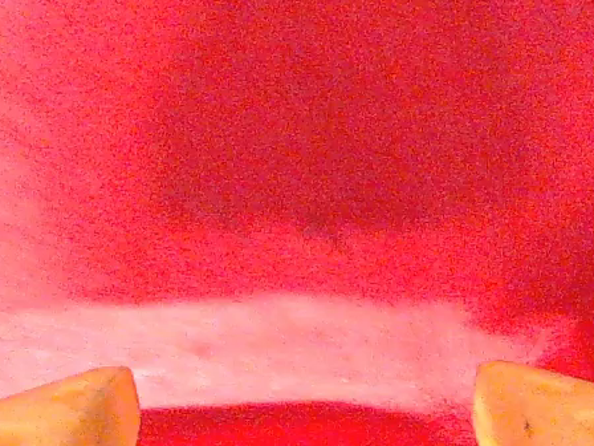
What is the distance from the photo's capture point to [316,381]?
12.2cm

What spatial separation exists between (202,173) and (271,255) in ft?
0.073

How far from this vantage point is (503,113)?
9.6 centimetres

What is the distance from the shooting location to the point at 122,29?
0.091 m

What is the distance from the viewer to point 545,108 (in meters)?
0.096

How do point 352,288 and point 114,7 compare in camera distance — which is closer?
point 114,7

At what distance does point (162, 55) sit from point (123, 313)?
0.057m

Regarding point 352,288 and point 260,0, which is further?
point 352,288

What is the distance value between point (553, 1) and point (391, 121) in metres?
0.035

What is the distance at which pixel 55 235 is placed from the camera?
4.25 inches

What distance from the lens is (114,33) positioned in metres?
0.091

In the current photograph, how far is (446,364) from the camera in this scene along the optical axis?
120 mm

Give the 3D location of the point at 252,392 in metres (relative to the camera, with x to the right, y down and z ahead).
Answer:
(-0.010, 0.039, 0.124)

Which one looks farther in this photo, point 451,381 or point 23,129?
point 451,381

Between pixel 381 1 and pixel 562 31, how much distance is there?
0.033 meters

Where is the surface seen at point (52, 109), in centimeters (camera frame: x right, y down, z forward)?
(-4.6, -2.2, 9.7)

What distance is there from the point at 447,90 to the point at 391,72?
1.1cm

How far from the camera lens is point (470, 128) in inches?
3.83

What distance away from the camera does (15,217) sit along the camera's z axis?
0.106 metres

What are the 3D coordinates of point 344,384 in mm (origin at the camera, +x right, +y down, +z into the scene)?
(11, 37, 123)

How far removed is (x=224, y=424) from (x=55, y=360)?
0.139 feet
